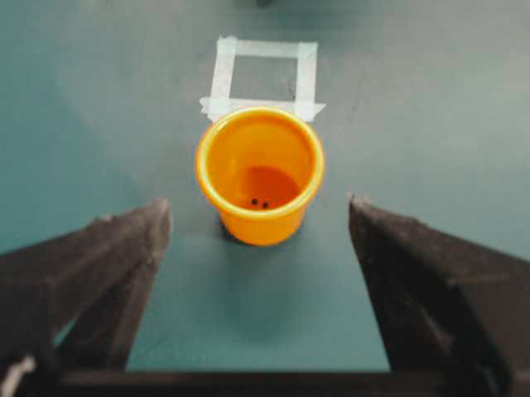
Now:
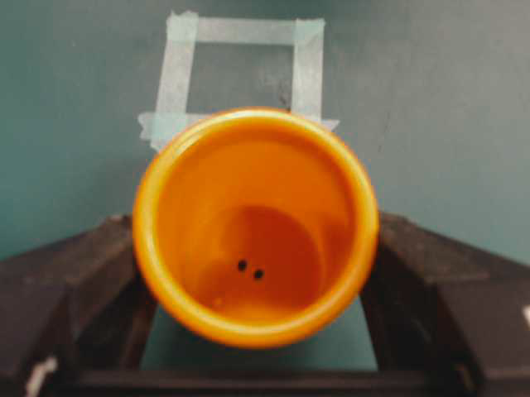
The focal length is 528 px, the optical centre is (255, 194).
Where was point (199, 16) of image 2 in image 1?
[238, 39]
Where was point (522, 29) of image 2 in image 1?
[446, 50]
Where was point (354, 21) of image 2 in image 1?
[337, 43]
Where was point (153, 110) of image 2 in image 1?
[209, 96]
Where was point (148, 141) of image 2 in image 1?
[206, 114]
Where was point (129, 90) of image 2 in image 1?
[193, 84]
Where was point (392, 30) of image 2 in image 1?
[361, 49]
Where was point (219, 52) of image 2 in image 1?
[250, 61]
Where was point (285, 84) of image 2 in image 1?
[292, 82]
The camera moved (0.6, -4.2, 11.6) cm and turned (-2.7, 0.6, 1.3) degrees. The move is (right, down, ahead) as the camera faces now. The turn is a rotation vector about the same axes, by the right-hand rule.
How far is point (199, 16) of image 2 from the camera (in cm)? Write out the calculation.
In image 1: (238, 39)
Lens distortion: small
With the camera's turn undone = (238, 39) rotated by (2.7, -0.6, -1.3) degrees = (228, 12)
Shift in x = 228 - 199 = 29 px
Pixels from centre = 228 - 255 = -27 px
Depth = (focal length * move right - pixels from centre * move ahead) / shift = (528 * 0.6 - (-27) * 11.6) / 29 = (316.8 - (-313.2)) / 29 = 630 / 29 = 21.7 cm
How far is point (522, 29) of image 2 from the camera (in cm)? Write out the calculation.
In image 1: (446, 50)
Lens distortion: small
With the camera's turn undone = (446, 50) rotated by (2.7, -0.6, -1.3) degrees = (439, 19)
Shift in x = 439 - 522 = -83 px
Pixels from centre = 439 - 255 = 184 px
Depth = (focal length * move right - pixels from centre * move ahead) / shift = (528 * 0.6 - 184 * 11.6) / (-83) = (316.8 - 2134.4) / (-83) = -1817.6 / (-83) = 21.9 cm
